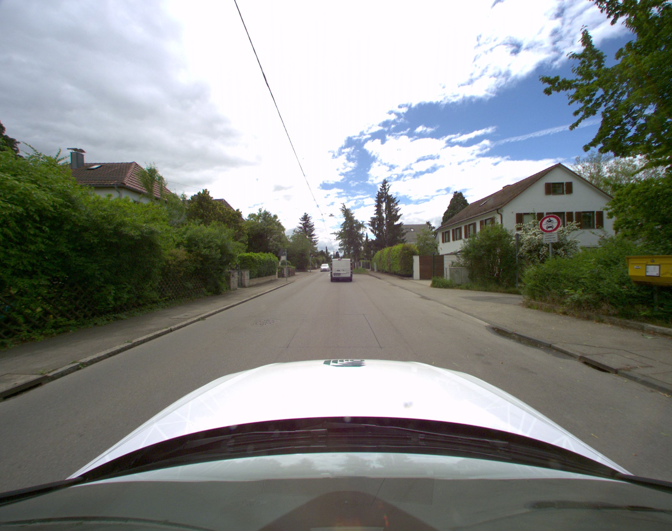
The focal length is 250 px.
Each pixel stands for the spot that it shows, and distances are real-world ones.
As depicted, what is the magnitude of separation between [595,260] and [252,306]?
10.5 metres

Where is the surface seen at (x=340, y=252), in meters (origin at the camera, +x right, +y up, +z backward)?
(0.05, 2.78, -64.16)

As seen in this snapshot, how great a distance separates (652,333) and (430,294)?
7.68 meters

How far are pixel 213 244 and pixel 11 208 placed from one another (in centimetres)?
657

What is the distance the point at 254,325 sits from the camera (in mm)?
6399

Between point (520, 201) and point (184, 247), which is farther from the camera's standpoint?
point (520, 201)

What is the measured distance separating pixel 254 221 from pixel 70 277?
30279 mm

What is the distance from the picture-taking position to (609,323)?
5333 millimetres

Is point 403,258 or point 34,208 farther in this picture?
point 403,258

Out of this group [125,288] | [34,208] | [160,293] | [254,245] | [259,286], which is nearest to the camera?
[34,208]

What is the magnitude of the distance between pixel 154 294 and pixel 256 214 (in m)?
28.7

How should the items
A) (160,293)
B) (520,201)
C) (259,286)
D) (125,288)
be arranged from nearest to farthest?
(125,288)
(160,293)
(259,286)
(520,201)

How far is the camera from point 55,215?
5.71m

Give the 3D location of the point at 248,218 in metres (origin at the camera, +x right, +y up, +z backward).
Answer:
(-12.86, 6.30, -35.19)

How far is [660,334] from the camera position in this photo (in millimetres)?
4493

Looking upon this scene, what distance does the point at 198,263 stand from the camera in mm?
11049

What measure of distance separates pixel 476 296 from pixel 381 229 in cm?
3176

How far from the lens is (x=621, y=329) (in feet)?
16.2

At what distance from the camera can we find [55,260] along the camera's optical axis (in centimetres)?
570

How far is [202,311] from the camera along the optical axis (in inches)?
331

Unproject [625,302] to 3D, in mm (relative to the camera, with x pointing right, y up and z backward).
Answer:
(5951, -788, -5252)

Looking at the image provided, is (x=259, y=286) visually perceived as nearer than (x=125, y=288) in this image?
No

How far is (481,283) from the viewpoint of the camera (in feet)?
44.9
